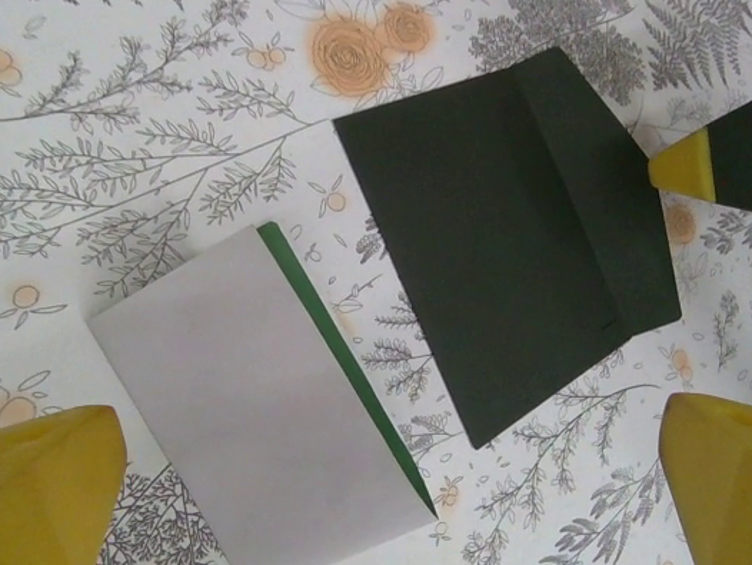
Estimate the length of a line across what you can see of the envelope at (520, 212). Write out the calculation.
Physical size ~ 17.4 cm
Opposite edges: (463, 81), (588, 368)
Apparent size = sqrt((588 - 463)**2 + (368 - 81)**2) = 313 px
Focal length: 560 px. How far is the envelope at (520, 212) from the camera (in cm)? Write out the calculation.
Depth = focal length * physical size / apparent size = 560 * 17.4 / 313 = 31.1 cm
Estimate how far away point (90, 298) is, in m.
0.21
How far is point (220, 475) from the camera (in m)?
0.21
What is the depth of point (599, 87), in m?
0.36
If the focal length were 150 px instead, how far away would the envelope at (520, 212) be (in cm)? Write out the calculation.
Depth = focal length * physical size / apparent size = 150 * 17.4 / 313 = 8.3 cm
